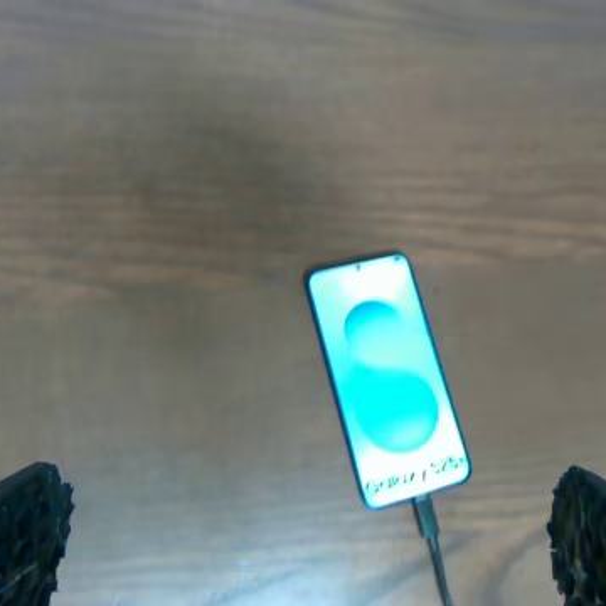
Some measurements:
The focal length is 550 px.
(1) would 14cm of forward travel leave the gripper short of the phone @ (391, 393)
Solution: yep
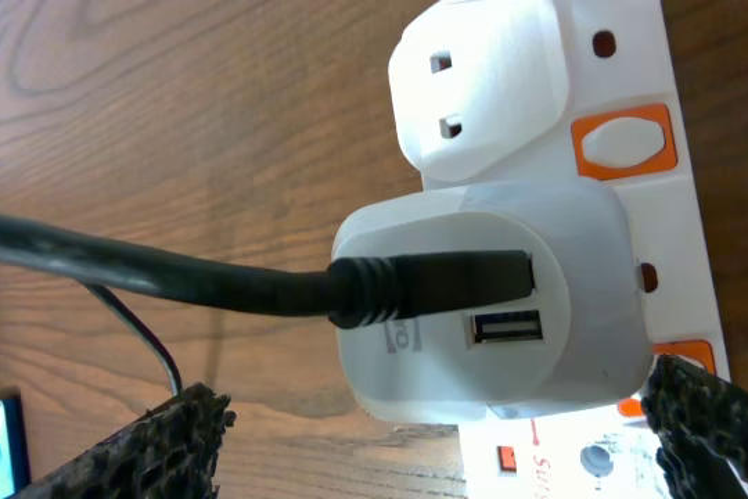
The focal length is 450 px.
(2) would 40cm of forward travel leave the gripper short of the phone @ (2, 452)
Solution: nope
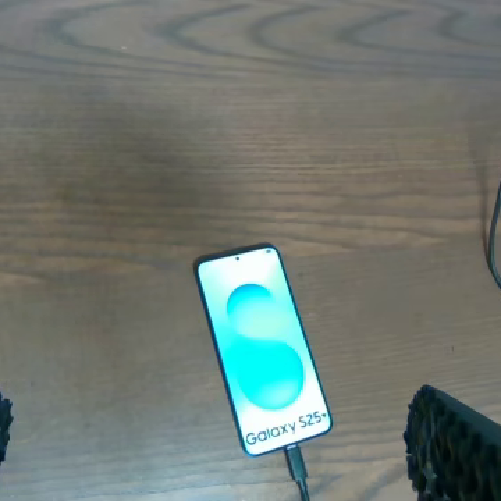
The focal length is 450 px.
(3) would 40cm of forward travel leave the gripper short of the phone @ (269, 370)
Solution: nope
